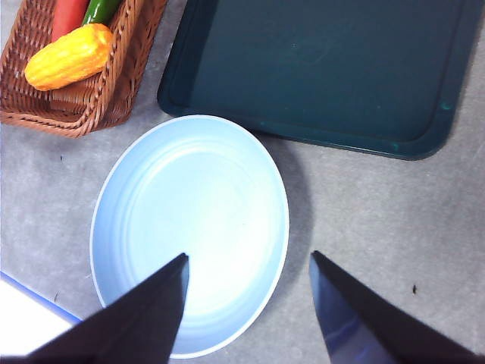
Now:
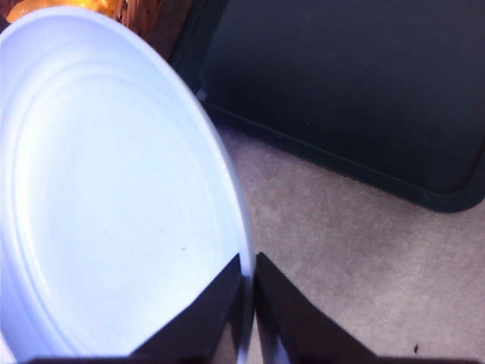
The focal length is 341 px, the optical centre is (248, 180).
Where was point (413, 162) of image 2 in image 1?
[381, 121]
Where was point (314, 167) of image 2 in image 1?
[297, 144]
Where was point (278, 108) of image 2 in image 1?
[258, 100]
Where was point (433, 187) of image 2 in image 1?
[402, 139]
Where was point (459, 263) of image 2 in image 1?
[439, 201]
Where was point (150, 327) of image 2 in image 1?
hidden
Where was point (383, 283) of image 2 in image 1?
[374, 234]
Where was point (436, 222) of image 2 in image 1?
[411, 169]
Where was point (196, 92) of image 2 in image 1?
[187, 102]
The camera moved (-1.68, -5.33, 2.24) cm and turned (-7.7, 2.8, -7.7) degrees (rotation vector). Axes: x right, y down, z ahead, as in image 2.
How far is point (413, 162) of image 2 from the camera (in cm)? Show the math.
Match in image 1: (381, 121)
Lens distortion: small
Without the rotation = (381, 121) rotated by (7.7, -2.8, 7.7) degrees = (376, 92)
Parallax in y = 92 - 162 = -70 px
Pixels from centre = 92 - 180 = -88 px
Depth = (focal length * move down - pixels from centre * move ahead) / parallax = (341 * (-5.33) - (-88) * 2.24) / (-70) = (-1817.53 - (-197.12)) / (-70) = -1620.41 / (-70) = 23.1 cm
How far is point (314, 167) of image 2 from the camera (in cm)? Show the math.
Match in image 1: (297, 144)
Lens distortion: small
Without the rotation = (297, 144) rotated by (7.7, -2.8, 7.7) degrees = (289, 103)
Parallax in y = 103 - 167 = -64 px
Pixels from centre = 103 - 180 = -77 px
Depth = (focal length * move down - pixels from centre * move ahead) / parallax = (341 * (-5.33) - (-77) * 2.24) / (-64) = (-1817.53 - (-172.48)) / (-64) = -1645.05 / (-64) = 25.7 cm
